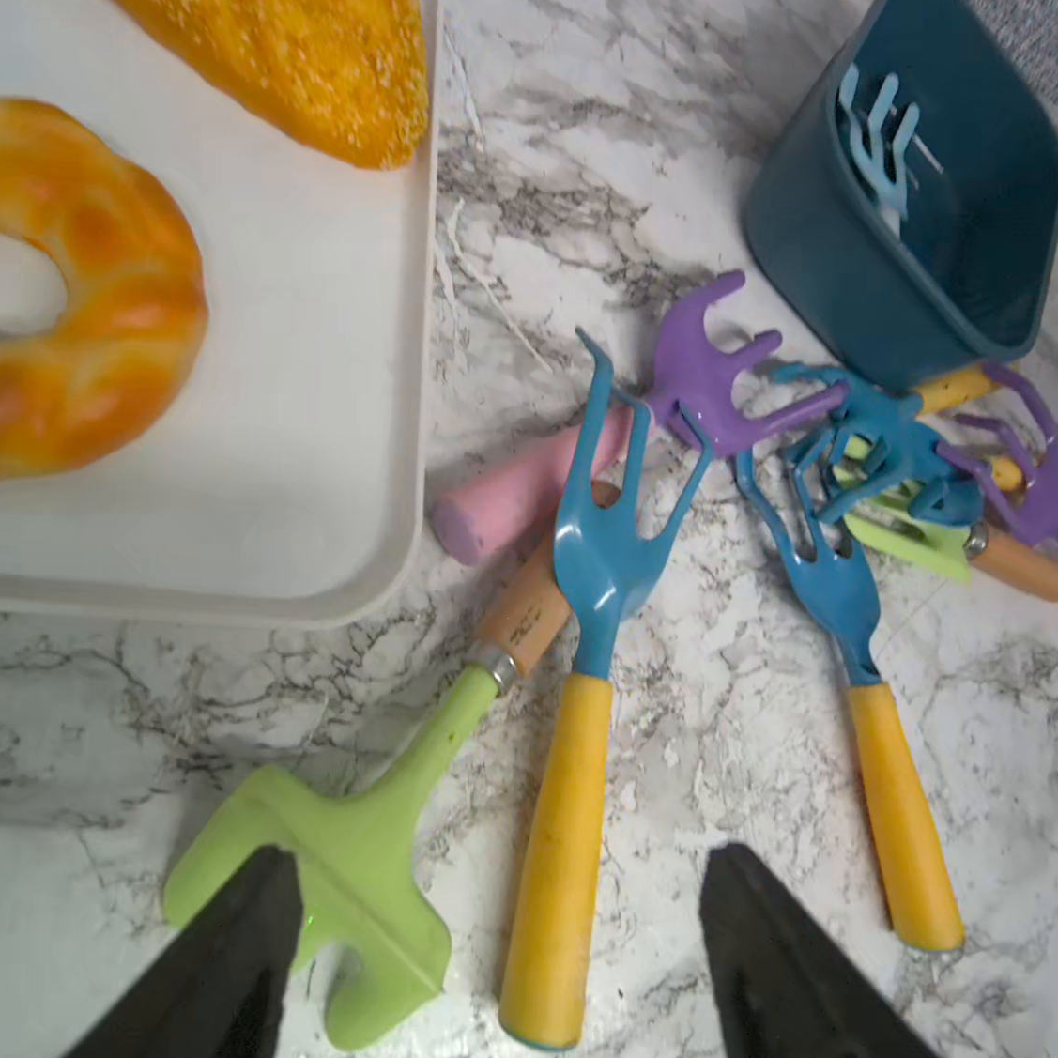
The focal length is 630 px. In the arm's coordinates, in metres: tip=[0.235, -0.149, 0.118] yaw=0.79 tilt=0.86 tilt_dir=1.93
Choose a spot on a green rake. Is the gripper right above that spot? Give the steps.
Green rake: pixel (352, 829)
Spot straight below the gripper: (353, 806)
Error right in the picture ~ -0.001 m
Error up in the picture ~ -0.005 m
Picture right, in the arm's axes = (cos(yaw), sin(yaw)) = (cos(0.79), sin(0.79)) = (0.704, 0.710)
Picture up, in the arm's axes = (-sin(yaw), cos(yaw)) = (-0.710, 0.704)
Move = error right * picture right + error up * picture up = -0.001 * (0.704, 0.710) + (-0.005) * (-0.710, 0.704) = (0.003, -0.004) m
Goal = tip + move = (0.235, -0.149) + (0.003, -0.004) = (0.238, -0.153) m
Distance to move = sqrt(0.003**2 + (-0.004)**2) = 0.005 m
Lined up (within 0.02 m)? 0.005 < 0.02, so yes
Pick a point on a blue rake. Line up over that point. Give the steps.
Blue rake: pixel (585, 645)
Spot straight below the gripper: (353, 806)
Error right in the picture ~ 0.076 m
Error up in the picture ~ 0.043 m
Picture right, in the arm's axes = (cos(yaw), sin(yaw)) = (cos(0.79), sin(0.79)) = (0.704, 0.710)
Picture up, in the arm's axes = (-sin(yaw), cos(yaw)) = (-0.710, 0.704)
Move = error right * picture right + error up * picture up = 0.076 * (0.704, 0.710) + 0.043 * (-0.710, 0.704) = (0.023, 0.084) m
Goal = tip + move = (0.235, -0.149) + (0.023, 0.084) = (0.258, -0.065) m
Distance to move = sqrt(0.023**2 + 0.084**2) = 0.087 m
Lined up before the move (within 0.02 m)? 0.087 >= 0.02, so no
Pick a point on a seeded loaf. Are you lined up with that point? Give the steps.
Seeded loaf: pixel (294, 30)
Spot straight below the gripper: (353, 806)
Error right in the picture ~ -0.037 m
Error up in the picture ~ 0.221 m
Picture right, in the arm's axes = (cos(yaw), sin(yaw)) = (cos(0.79), sin(0.79)) = (0.704, 0.710)
Picture up, in the arm's axes = (-sin(yaw), cos(yaw)) = (-0.710, 0.704)
Move = error right * picture right + error up * picture up = -0.037 * (0.704, 0.710) + 0.221 * (-0.710, 0.704) = (-0.183, 0.129) m
Goal = tip + move = (0.235, -0.149) + (-0.183, 0.129) = (0.052, -0.020) m
Distance to move = sqrt((-0.183)**2 + 0.129**2) = 0.224 m
Lined up (within 0.02 m)? 0.224 >= 0.02, so no
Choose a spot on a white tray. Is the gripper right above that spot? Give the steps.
White tray: pixel (253, 595)
Spot straight below the gripper: (353, 806)
Error right in the picture ~ -0.028 m
Error up in the picture ~ 0.054 m
Picture right, in the arm's axes = (cos(yaw), sin(yaw)) = (cos(0.79), sin(0.79)) = (0.704, 0.710)
Picture up, in the arm's axes = (-sin(yaw), cos(yaw)) = (-0.710, 0.704)
Move = error right * picture right + error up * picture up = -0.028 * (0.704, 0.710) + 0.054 * (-0.710, 0.704) = (-0.058, 0.018) m
Goal = tip + move = (0.235, -0.149) + (-0.058, 0.018) = (0.177, -0.131) m
Distance to move = sqrt((-0.058)**2 + 0.018**2) = 0.061 m
Lined up (within 0.02 m)? 0.061 >= 0.02, so no
